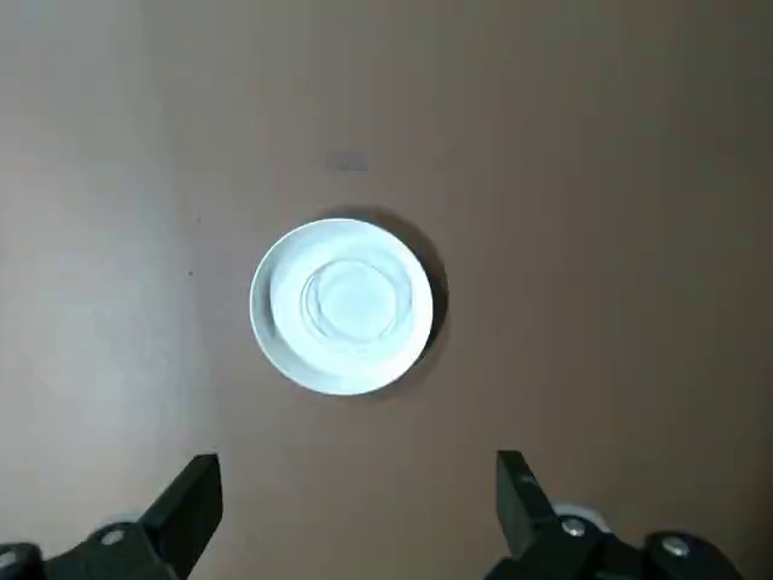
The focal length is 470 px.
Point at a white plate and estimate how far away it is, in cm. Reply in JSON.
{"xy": [339, 293], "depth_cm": 48.3}
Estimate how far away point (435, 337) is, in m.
0.49
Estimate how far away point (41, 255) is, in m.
0.48
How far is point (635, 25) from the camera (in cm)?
41.7
